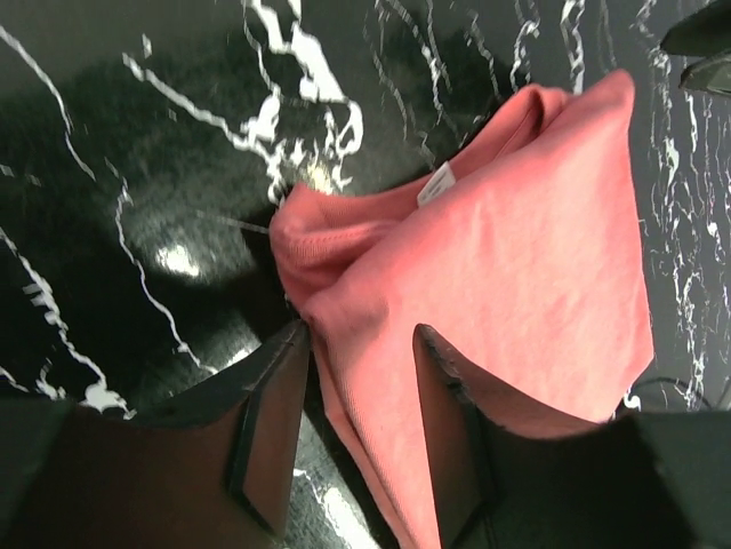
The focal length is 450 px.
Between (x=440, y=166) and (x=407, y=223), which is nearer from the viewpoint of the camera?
(x=407, y=223)

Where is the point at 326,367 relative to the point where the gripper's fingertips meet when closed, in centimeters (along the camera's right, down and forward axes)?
(-1.2, 1.2, 0.6)

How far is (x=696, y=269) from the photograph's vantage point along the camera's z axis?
45.5cm

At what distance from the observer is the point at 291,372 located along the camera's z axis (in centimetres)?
12.0

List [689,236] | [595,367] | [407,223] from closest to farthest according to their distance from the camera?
[407,223], [595,367], [689,236]

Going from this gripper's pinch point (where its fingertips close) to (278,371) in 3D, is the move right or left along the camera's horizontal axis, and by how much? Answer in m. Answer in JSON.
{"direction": "left", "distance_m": 0.019}

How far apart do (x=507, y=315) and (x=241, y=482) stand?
16.8 cm

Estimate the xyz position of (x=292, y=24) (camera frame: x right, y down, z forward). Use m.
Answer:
(-0.028, -0.096, 0.166)

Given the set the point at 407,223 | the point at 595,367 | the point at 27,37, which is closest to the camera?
the point at 27,37

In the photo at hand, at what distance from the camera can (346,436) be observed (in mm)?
171

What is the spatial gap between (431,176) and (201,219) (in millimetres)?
108

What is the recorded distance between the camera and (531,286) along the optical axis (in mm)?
225

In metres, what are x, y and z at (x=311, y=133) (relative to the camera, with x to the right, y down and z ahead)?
(-0.022, -0.057, 0.176)

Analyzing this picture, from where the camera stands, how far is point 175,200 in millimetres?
148

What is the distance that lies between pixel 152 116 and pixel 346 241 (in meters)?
0.076

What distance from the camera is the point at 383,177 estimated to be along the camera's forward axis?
0.200m

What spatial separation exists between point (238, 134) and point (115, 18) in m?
0.048

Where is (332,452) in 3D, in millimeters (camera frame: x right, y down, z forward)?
(-15, 78, 200)

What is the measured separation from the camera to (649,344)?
0.329 m

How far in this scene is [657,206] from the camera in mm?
380

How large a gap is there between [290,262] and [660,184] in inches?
14.35

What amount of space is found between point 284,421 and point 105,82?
113 millimetres

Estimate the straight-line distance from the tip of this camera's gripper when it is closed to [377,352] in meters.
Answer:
0.014

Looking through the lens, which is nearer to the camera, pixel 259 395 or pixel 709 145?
pixel 259 395

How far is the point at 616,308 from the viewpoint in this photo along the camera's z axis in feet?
0.945

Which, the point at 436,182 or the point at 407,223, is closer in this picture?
the point at 407,223

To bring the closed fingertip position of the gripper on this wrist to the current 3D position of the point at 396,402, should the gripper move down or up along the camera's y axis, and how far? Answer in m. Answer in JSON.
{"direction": "down", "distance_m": 0.028}
